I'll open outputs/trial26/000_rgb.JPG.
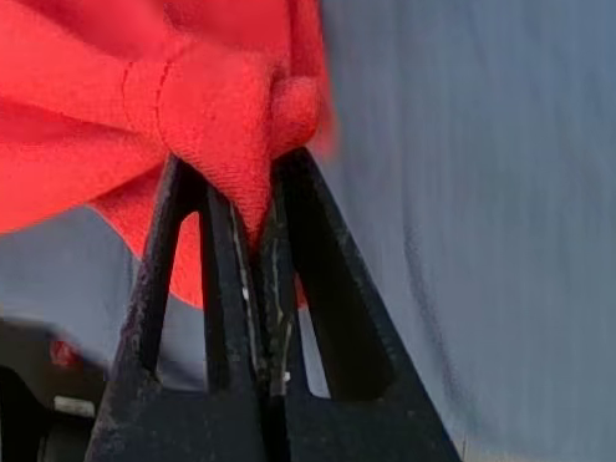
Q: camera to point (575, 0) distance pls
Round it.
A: Roughly 20 cm
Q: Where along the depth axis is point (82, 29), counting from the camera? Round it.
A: Roughly 22 cm
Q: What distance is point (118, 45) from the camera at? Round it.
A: Roughly 22 cm
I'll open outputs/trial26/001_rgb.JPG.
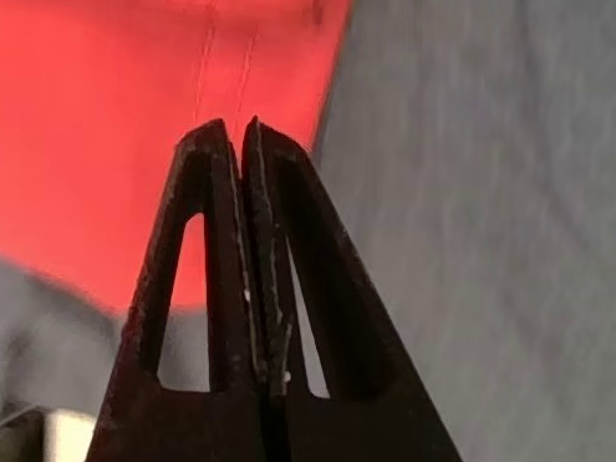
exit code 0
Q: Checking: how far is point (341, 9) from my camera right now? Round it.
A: Roughly 14 cm
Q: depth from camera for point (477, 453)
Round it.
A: Roughly 21 cm
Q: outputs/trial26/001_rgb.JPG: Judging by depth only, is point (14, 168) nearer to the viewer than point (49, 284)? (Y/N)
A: Y
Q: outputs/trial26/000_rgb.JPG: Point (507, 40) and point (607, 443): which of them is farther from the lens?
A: Point (607, 443)
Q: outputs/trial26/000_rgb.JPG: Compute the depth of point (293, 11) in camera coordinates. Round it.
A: Roughly 21 cm
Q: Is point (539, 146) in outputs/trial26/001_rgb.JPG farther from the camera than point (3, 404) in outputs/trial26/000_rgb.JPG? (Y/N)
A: N
